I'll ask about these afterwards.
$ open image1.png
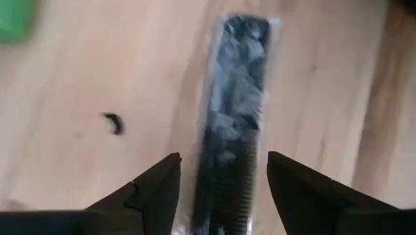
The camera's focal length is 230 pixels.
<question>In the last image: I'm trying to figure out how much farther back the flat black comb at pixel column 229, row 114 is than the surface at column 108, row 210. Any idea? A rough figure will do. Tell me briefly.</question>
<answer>Looks like 6 centimetres.</answer>
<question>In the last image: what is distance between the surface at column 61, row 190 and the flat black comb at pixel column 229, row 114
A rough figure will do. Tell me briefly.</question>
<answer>Around 10 centimetres.</answer>
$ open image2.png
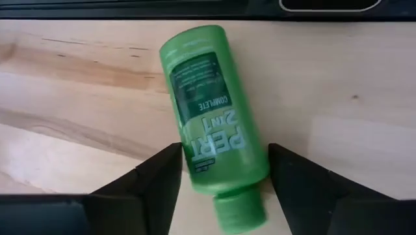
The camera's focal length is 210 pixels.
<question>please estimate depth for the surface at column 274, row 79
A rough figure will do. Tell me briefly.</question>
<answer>11 centimetres or so.</answer>
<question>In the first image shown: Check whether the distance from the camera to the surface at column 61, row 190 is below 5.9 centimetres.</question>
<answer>no</answer>
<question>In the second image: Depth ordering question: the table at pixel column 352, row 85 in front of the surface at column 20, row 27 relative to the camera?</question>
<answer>yes</answer>
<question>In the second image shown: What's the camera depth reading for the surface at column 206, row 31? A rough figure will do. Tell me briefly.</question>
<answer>Approximately 10 centimetres.</answer>
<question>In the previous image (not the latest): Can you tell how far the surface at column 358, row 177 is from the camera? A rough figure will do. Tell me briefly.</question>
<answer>Close to 11 centimetres.</answer>
